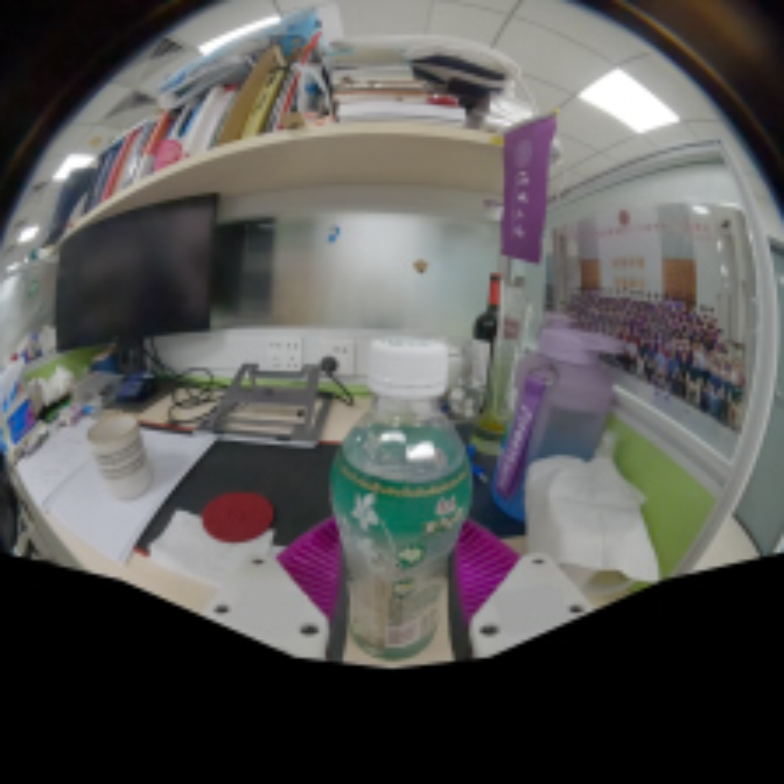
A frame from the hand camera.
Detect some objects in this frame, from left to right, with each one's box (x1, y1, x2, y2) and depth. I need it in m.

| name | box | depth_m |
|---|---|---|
| black desk mat | [136, 441, 525, 662] | 0.366 |
| red round coaster | [203, 494, 273, 542] | 0.282 |
| wine bottle | [472, 273, 500, 385] | 0.564 |
| purple pennant flag | [500, 116, 556, 262] | 0.253 |
| white tissue pack | [525, 455, 662, 581] | 0.176 |

